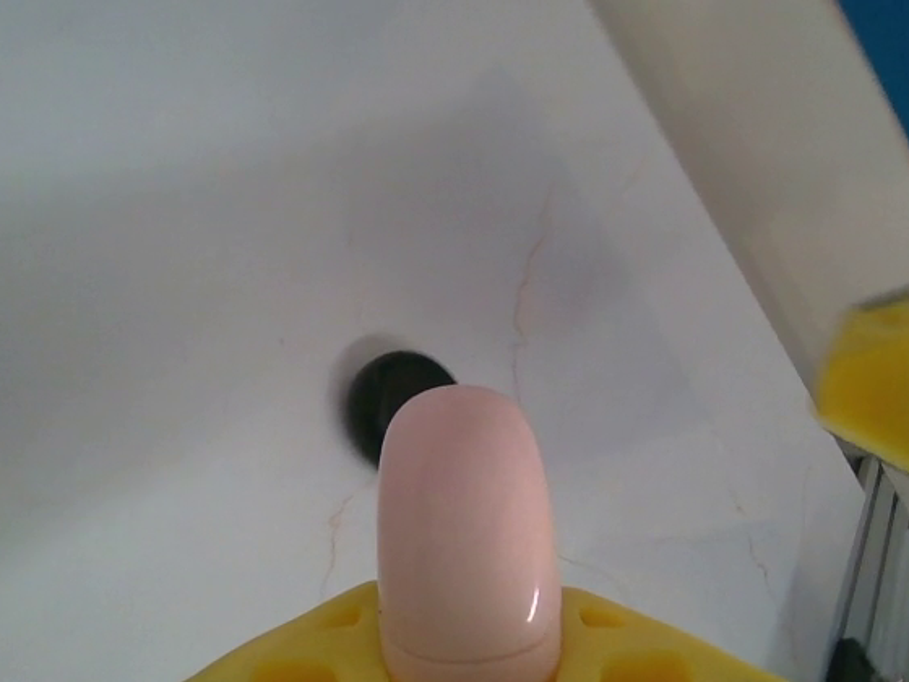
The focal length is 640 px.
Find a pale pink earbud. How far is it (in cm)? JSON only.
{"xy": [468, 551], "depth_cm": 6.5}
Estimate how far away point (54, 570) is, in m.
0.164
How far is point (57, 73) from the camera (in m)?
0.204
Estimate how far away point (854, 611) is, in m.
0.449
